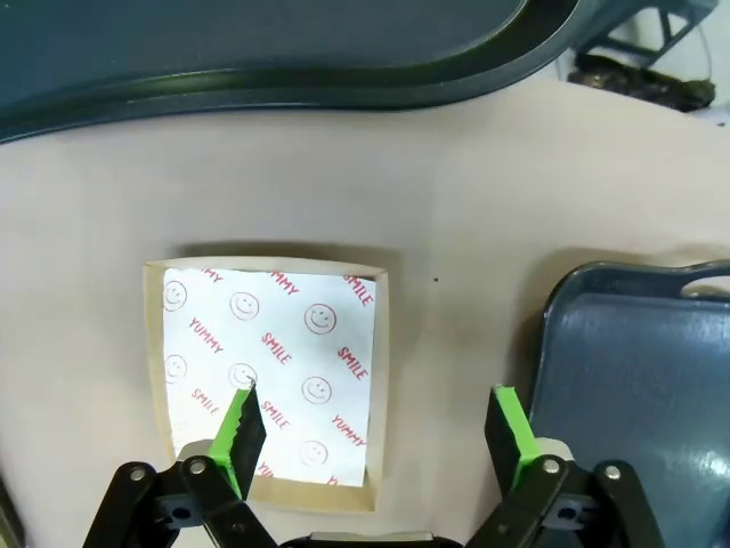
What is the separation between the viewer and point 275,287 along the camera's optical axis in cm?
22.5

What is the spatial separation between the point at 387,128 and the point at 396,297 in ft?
0.30

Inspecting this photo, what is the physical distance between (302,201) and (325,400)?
0.375 feet

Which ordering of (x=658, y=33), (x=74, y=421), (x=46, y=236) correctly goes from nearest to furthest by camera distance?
(x=658, y=33)
(x=46, y=236)
(x=74, y=421)

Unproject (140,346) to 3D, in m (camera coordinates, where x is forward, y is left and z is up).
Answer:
(0.241, 0.147, -0.041)

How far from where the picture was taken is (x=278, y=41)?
7.98 inches

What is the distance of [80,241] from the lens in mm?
232

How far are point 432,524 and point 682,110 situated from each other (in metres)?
0.32

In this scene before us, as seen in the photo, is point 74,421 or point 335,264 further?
point 74,421

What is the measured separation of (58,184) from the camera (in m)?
0.23

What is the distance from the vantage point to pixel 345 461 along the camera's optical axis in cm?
24.1

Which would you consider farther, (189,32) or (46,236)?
(46,236)

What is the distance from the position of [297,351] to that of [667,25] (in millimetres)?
322

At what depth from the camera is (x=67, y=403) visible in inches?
10.11

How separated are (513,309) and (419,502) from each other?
140mm

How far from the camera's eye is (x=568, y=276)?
18.6 centimetres

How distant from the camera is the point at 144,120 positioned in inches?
8.51

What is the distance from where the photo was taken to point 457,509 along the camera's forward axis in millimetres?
245

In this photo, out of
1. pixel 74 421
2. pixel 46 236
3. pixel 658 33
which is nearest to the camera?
pixel 658 33

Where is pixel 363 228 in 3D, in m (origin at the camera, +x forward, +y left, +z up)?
(0.218, 0.001, 0.029)

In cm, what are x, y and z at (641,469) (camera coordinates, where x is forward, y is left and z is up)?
(22.6, -19.5, -13.2)

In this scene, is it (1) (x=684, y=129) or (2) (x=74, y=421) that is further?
(2) (x=74, y=421)

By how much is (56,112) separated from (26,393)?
0.760ft
